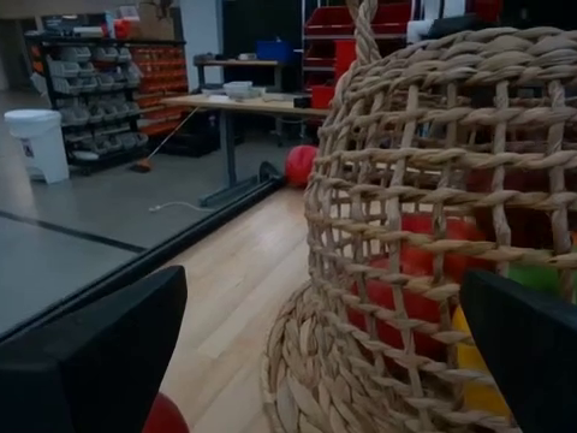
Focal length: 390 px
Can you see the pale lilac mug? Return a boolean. false
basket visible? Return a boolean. true
